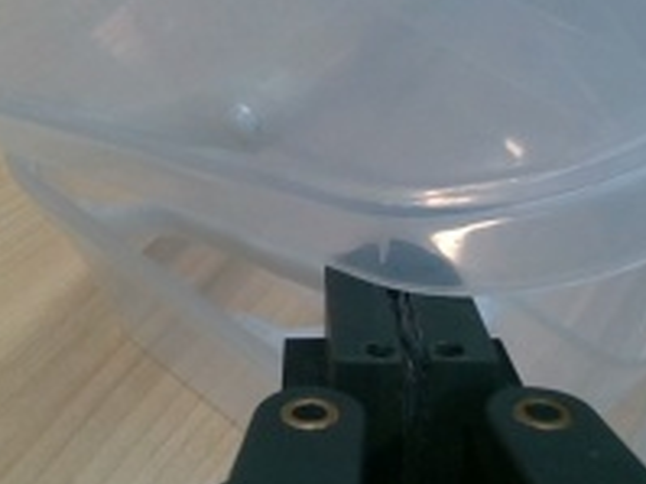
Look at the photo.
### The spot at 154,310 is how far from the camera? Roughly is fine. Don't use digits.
two hundred fifty-two millimetres

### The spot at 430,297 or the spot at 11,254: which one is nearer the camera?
the spot at 430,297

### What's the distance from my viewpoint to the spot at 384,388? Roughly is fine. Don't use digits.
eighty-two millimetres

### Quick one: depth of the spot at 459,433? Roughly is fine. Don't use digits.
eighty-two millimetres

